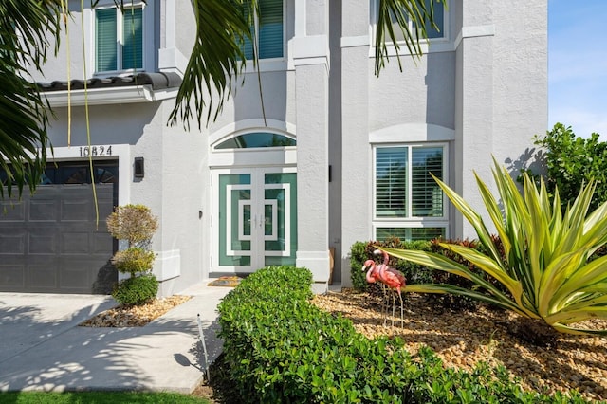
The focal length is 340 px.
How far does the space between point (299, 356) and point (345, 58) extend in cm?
728

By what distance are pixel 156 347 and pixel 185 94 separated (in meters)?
3.52

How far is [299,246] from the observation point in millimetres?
7262

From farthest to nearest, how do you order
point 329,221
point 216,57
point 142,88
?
point 329,221, point 142,88, point 216,57

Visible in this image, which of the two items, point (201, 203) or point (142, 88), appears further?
point (201, 203)

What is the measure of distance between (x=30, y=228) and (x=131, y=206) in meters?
3.06

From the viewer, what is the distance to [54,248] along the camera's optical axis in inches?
299

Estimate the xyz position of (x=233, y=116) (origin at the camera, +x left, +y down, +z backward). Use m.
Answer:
(1.81, -2.23, -8.77)

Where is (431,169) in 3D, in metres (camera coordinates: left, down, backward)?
(-3.08, -0.79, -8.13)

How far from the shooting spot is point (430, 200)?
8070mm

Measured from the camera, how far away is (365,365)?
2.40 m

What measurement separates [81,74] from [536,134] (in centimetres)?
1099

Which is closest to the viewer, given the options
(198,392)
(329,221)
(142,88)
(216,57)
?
(216,57)

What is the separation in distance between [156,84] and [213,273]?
482 cm

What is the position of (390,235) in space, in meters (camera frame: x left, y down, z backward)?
(-2.10, 0.82, -8.16)

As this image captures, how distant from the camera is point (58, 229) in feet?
24.9

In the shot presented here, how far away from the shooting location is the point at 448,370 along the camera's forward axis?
2.29 m

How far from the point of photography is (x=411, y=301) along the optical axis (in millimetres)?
5367

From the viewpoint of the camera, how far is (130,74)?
820 centimetres

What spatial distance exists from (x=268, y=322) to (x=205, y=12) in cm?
263

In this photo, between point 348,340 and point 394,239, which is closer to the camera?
point 348,340

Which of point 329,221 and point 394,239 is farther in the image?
point 329,221

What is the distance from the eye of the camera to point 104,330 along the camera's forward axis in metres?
5.48
